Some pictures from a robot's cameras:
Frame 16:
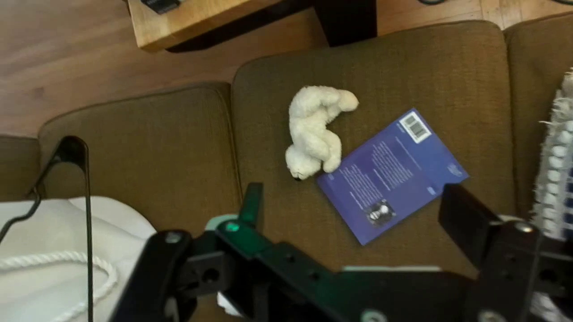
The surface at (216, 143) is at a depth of 723 millimeters.
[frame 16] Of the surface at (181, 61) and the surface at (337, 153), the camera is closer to the surface at (337, 153).
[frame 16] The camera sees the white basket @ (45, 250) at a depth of 536 millimeters.
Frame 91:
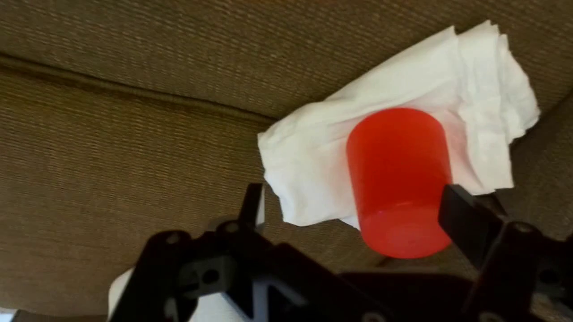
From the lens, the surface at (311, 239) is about 394 millimeters away.
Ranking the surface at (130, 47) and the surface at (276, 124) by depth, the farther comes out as the surface at (276, 124).
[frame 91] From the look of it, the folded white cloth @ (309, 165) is 271 millimeters from the camera.
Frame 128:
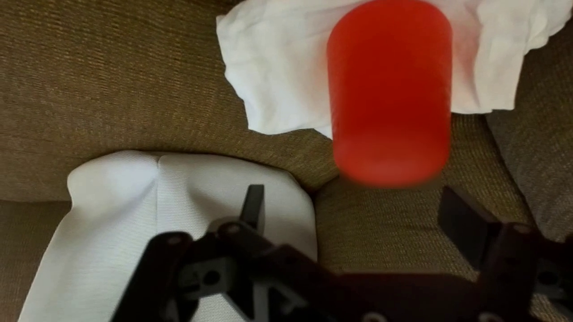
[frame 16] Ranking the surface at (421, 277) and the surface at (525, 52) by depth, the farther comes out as the surface at (525, 52).
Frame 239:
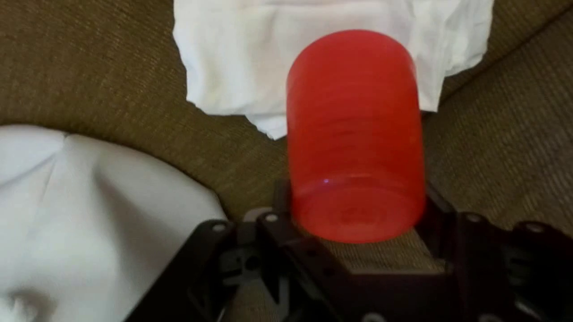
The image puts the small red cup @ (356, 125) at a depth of 130 millimeters.
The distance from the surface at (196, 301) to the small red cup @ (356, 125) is 85 millimeters.
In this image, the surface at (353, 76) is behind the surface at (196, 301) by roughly 56 millimeters.
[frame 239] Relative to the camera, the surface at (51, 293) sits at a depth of 240 millimeters.
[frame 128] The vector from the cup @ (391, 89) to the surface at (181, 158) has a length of 263 millimeters.
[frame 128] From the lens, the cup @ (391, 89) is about 158 millimeters away.
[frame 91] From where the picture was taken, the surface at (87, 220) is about 362 millimeters away.
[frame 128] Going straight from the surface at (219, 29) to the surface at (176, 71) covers 60 millimeters.
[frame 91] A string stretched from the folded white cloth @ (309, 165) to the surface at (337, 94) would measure 62 millimeters.
